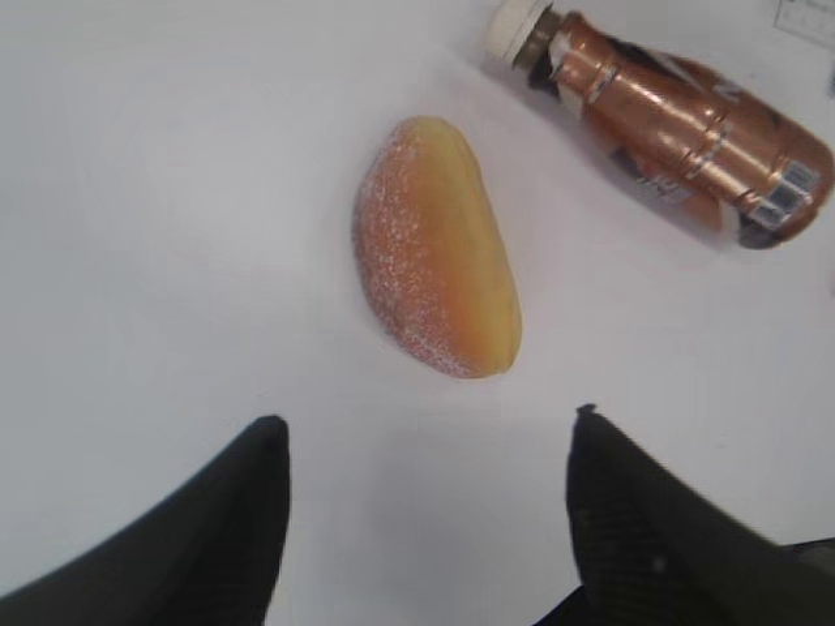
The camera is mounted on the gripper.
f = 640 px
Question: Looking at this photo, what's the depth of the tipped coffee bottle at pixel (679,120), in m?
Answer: 0.273

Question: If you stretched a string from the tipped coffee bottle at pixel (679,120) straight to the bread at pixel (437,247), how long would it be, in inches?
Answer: 4.7

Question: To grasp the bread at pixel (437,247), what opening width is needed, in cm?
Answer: 6.0

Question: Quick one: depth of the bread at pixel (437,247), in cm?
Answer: 25.0

